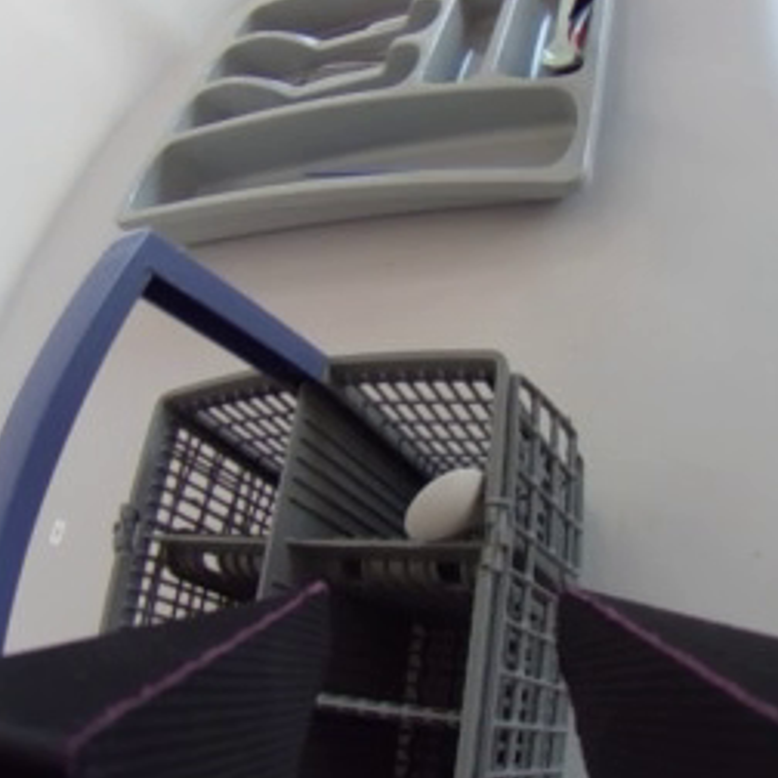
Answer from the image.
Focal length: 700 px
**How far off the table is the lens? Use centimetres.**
29.1

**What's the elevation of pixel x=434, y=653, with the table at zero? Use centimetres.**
1.6

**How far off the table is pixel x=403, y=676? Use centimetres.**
2.0

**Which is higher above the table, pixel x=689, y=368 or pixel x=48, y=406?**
pixel x=48, y=406

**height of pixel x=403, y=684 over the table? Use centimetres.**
1.8

